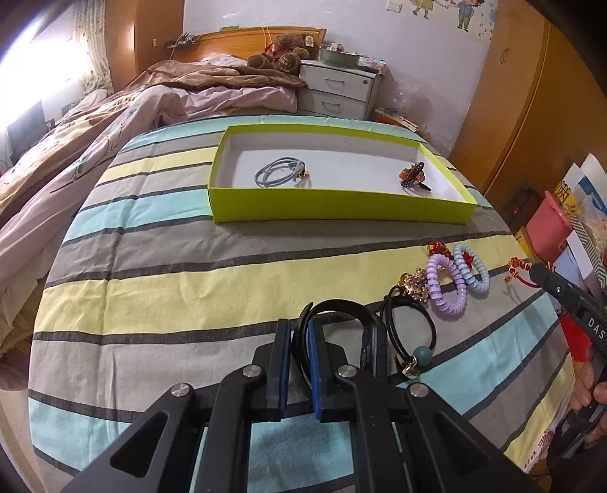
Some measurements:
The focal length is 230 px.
Comparing how far point (144, 357) and point (370, 187) are from the camera, the farther is point (370, 187).
From where the picture was taken, point (387, 81) is about 107.7 centimeters away.
Depth-wise, point (393, 356) exceeds point (246, 430) by 8.0 centimeters.
The estimated depth of point (489, 208) from the camera is 27.0 centimeters.
